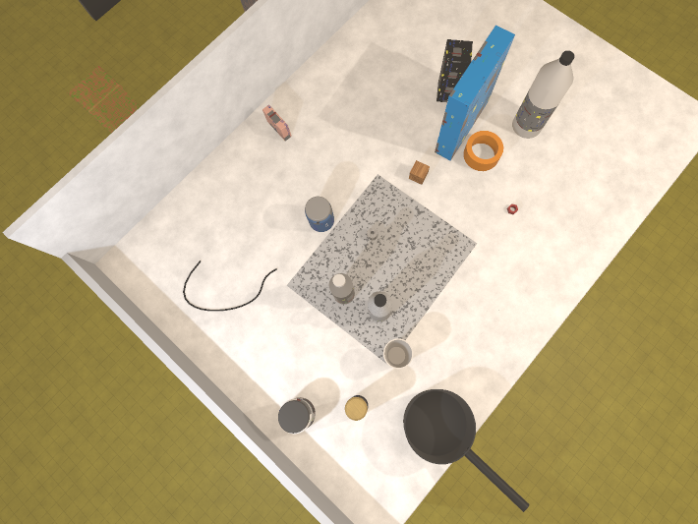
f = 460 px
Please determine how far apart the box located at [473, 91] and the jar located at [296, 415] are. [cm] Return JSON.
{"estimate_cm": 88}
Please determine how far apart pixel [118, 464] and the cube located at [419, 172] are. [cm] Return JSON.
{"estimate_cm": 161}
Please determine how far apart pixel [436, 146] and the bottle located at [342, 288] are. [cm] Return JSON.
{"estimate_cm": 53}
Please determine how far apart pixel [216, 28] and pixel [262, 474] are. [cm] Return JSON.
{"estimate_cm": 207}
